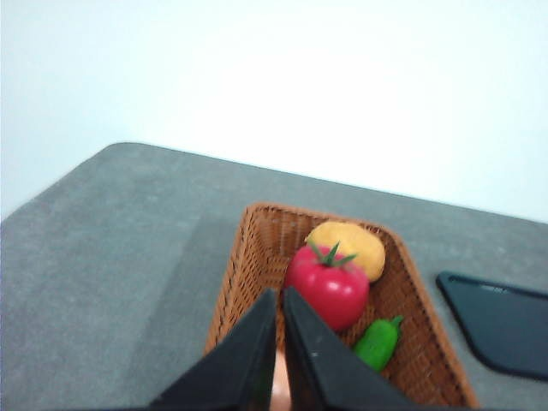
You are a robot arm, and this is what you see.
Question: From the viewpoint of someone looking out from the camera, is the basket near [425, 368] on their left or right?
Answer: right

Question: With sorted(objs, key=lambda o: -o.x), would the green pepper near [375, 347] appear before or after a detection at the image's centre column?
Answer: before

